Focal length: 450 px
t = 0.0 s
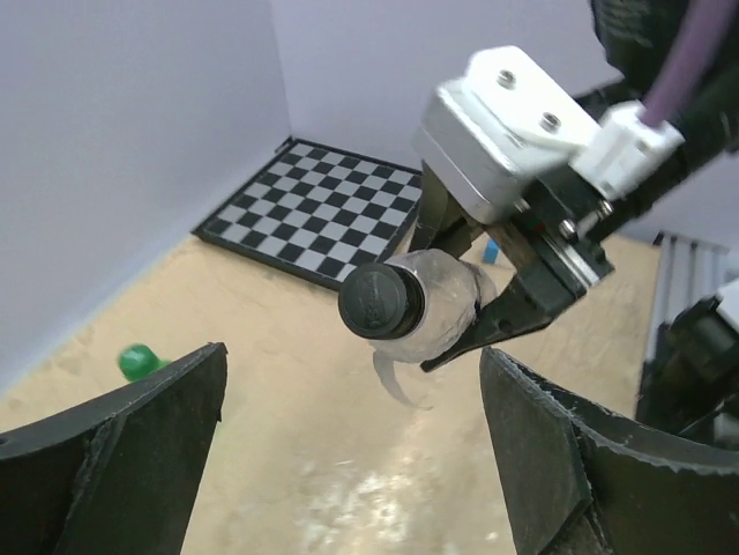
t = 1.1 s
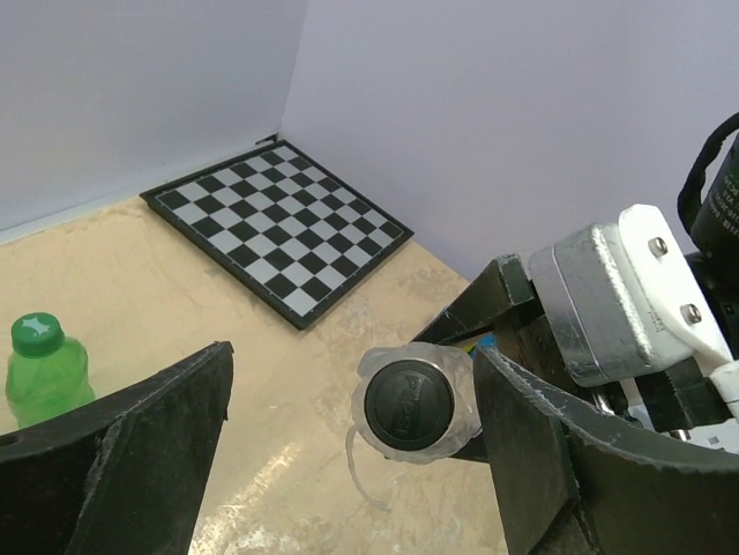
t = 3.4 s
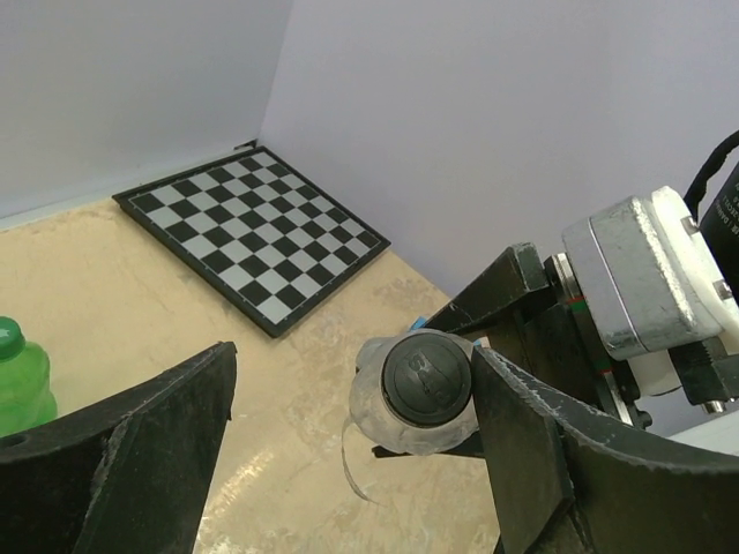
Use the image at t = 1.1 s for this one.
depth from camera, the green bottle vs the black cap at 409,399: farther
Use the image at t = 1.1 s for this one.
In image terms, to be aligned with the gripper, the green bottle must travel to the right.
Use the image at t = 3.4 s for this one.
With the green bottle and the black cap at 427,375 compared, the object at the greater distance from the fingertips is the green bottle.
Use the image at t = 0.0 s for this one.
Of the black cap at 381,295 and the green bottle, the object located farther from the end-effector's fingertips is the green bottle.
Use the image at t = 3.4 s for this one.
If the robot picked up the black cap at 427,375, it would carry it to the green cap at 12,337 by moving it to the left in the frame.
